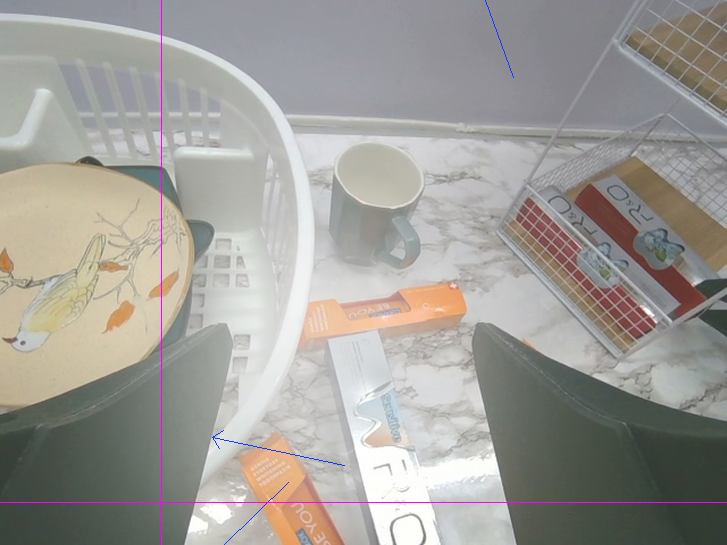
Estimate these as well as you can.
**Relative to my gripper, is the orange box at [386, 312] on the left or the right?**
It's right for the orange box at [386, 312].

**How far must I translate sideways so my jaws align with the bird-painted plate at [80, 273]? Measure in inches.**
Roughly 8.7 inches to the left for the bird-painted plate at [80, 273].

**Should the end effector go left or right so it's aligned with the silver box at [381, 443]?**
I'd say right.

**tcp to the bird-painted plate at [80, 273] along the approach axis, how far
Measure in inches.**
That'd be 5.7 inches.

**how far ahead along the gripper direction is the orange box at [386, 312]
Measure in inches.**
6.4 inches more.

